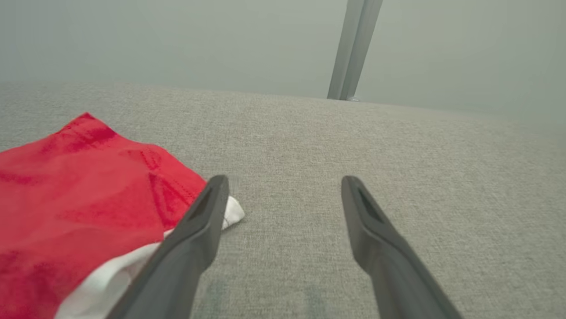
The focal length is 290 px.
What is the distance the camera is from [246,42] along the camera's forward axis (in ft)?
1.886

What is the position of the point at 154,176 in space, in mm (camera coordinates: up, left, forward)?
(-10, 71, 153)

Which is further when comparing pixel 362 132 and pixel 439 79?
pixel 439 79

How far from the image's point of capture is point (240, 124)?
0.820ft

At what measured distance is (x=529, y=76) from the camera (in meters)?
0.731

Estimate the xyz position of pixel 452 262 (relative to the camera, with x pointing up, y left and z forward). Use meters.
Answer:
(-0.057, -0.094, 0.155)

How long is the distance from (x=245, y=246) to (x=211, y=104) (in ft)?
0.567

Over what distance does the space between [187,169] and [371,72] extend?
1.931 ft

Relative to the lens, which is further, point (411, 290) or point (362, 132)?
point (362, 132)

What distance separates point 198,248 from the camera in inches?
3.15

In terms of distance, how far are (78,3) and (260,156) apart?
0.511 meters

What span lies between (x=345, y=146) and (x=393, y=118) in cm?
8.4

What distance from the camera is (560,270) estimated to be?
0.526 feet

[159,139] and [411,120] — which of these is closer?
[159,139]

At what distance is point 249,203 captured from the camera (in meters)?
0.172

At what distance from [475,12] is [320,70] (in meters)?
0.345

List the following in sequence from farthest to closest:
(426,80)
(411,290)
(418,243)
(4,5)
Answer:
(426,80) → (4,5) → (418,243) → (411,290)

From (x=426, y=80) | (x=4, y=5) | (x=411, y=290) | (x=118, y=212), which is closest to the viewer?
(x=411, y=290)

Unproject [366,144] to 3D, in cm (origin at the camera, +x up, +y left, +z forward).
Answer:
(1.3, -7.1, 24.3)

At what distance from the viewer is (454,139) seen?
26.7 centimetres

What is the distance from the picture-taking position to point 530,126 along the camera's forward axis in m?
0.338

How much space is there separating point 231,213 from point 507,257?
162 mm

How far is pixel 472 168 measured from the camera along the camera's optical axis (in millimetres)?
232
